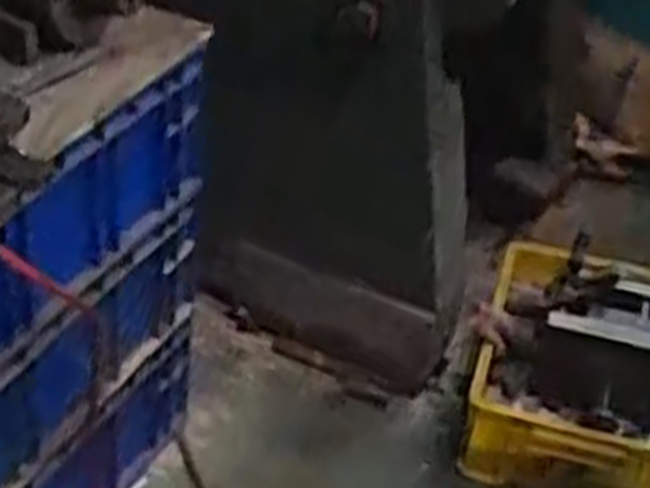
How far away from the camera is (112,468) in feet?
4.29

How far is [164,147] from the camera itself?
3.866 ft

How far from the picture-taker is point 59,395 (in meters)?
1.15

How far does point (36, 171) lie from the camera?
1.01 metres

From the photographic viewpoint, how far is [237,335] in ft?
5.18

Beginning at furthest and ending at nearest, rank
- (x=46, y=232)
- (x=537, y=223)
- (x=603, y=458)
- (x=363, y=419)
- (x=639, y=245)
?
(x=639, y=245)
(x=537, y=223)
(x=363, y=419)
(x=603, y=458)
(x=46, y=232)

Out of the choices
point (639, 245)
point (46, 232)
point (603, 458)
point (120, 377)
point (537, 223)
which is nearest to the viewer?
point (46, 232)

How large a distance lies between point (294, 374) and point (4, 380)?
1.899 ft

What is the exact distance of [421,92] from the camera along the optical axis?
1.41 meters

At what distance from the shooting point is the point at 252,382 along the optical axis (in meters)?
1.55

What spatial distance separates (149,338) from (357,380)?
350 mm

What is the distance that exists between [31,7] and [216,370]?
60.9 cm

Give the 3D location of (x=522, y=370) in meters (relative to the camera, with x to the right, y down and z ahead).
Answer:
(0.236, 0.151, 1.517)

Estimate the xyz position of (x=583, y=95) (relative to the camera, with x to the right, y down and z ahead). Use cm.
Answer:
(34.2, -19.7, 167.7)

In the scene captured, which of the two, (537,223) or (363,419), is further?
(537,223)

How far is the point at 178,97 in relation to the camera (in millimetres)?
1158

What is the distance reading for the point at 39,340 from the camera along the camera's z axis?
1066mm

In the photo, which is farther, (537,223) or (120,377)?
(537,223)

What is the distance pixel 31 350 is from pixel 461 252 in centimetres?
76.1

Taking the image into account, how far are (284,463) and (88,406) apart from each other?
0.34m

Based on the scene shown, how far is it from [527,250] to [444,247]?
0.356 ft

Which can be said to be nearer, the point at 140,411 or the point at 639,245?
the point at 140,411

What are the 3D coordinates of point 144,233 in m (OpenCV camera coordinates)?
(-0.172, -0.010, 1.202)
